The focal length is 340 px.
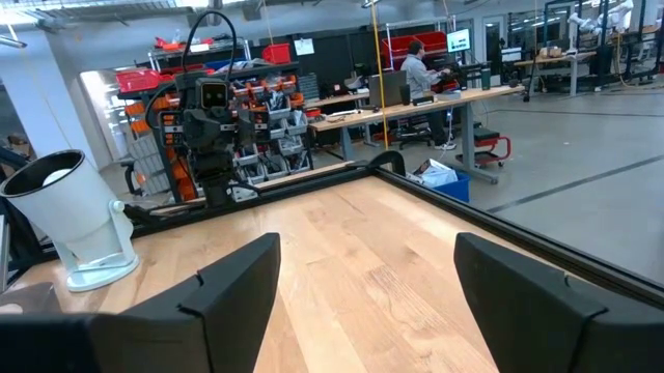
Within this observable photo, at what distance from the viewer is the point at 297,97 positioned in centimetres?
231.2

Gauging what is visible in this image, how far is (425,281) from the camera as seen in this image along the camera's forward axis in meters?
0.39

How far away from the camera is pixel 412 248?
0.47m

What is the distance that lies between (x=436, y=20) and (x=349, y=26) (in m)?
1.27

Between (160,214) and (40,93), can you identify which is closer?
(160,214)

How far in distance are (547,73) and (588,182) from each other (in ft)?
10.88

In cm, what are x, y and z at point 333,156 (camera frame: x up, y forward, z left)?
(35.0, 371.8, 0.2)

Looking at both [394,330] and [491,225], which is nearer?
[394,330]

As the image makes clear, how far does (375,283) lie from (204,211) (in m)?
0.45

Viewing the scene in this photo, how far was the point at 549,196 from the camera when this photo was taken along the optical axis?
8.076 feet

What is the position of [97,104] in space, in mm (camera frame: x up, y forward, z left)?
(1248, 4917, 3485)

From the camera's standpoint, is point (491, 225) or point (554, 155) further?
point (554, 155)

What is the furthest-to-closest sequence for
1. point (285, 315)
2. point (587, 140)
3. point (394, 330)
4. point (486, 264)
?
point (587, 140)
point (285, 315)
point (394, 330)
point (486, 264)

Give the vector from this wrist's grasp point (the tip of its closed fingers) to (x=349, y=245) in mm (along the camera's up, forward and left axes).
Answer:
(-67, 401, -13)

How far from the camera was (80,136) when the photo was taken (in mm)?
4821

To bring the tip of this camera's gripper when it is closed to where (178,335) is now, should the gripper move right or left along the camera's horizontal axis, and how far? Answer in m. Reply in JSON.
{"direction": "left", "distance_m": 0.034}

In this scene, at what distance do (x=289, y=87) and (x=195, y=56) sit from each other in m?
2.59

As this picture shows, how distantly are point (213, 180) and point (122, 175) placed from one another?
201.87 inches

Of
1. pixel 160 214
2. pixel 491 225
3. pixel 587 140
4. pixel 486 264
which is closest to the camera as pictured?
pixel 486 264

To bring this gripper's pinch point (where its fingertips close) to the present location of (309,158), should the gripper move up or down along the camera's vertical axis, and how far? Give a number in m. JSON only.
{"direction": "up", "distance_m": 0.241}

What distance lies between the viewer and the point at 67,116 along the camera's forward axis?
15.505 feet

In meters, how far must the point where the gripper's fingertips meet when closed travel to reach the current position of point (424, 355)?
0.23

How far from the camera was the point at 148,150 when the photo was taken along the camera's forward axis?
259.0 cm

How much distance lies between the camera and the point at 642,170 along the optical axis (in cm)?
261.1

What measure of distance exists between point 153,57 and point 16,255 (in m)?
4.12

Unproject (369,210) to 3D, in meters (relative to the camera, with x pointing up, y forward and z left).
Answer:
(-0.040, 0.618, -0.066)

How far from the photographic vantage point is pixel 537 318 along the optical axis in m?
0.07
